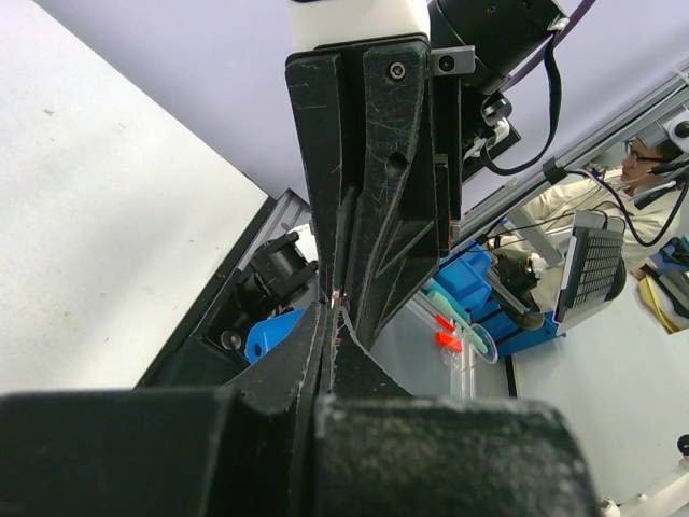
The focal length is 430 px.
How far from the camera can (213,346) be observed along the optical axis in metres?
0.562

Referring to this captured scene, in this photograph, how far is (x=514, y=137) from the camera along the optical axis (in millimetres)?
522

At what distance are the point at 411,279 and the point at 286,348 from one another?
10.4cm

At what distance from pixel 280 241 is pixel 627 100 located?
0.562 m

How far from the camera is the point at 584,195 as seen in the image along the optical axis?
1.556 meters

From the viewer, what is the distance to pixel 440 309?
1.021 meters

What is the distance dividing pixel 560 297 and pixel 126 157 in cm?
68.6

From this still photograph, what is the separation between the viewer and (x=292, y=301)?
57.1cm

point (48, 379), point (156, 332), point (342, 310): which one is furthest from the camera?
point (156, 332)

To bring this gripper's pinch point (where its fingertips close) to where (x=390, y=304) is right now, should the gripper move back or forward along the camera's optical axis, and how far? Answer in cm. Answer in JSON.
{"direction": "forward", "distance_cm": 3.5}

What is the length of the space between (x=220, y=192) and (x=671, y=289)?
2.536m

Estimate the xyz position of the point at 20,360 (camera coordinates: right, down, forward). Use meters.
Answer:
(-0.319, 0.096, 0.415)

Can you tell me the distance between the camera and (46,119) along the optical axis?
1.898 ft

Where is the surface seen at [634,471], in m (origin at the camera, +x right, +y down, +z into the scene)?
(1.321, 0.938, 1.890)

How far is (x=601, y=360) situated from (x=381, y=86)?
2.671 meters

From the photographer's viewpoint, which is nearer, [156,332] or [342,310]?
[342,310]

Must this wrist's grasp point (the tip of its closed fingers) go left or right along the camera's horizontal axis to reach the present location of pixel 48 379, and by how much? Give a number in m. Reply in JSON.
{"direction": "left", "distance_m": 0.291}

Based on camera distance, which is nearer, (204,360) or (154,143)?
(204,360)

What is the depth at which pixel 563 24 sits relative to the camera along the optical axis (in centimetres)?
21.3

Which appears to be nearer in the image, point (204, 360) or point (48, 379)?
point (48, 379)

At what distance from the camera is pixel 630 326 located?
2.327 m

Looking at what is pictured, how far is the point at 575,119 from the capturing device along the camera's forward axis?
663mm

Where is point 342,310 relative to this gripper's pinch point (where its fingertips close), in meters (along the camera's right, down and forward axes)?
(0.005, -0.002, -0.015)

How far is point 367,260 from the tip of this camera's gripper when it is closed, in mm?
26

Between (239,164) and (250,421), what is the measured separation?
854 mm

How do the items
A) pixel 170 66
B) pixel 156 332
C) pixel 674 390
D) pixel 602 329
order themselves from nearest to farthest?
pixel 156 332
pixel 170 66
pixel 674 390
pixel 602 329

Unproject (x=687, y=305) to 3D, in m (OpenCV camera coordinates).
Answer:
(1.786, 0.217, 2.164)
